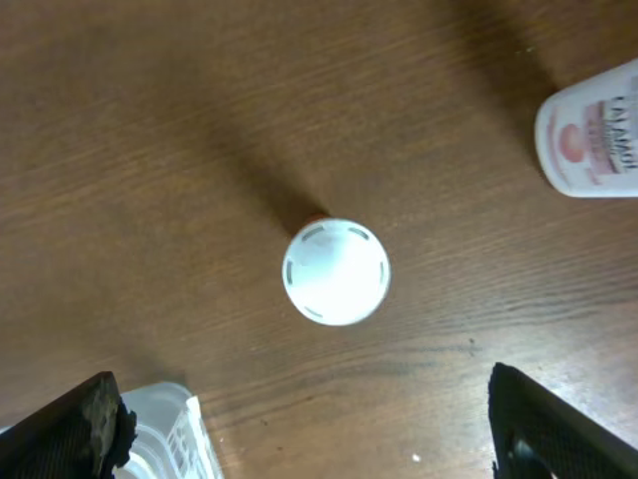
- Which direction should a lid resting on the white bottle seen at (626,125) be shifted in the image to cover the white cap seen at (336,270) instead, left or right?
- left
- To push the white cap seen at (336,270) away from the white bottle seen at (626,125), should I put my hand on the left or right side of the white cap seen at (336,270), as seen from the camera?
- right
